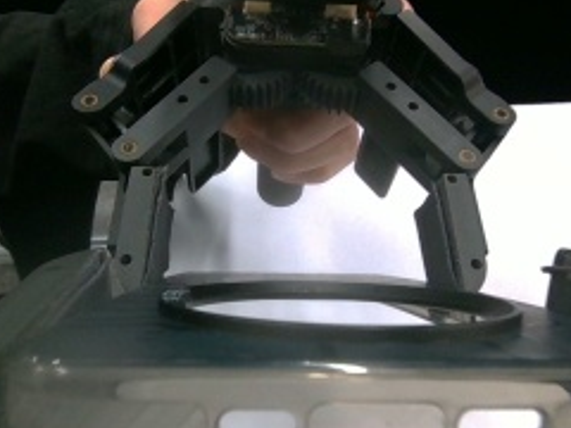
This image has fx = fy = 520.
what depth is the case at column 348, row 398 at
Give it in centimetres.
5.9 centimetres
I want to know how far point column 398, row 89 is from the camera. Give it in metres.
0.166 metres
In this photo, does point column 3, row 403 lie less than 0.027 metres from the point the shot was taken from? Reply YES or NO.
NO
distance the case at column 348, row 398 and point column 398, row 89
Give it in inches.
5.0 inches
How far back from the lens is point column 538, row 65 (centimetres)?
98.1 centimetres
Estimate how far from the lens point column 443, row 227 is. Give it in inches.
5.7 inches
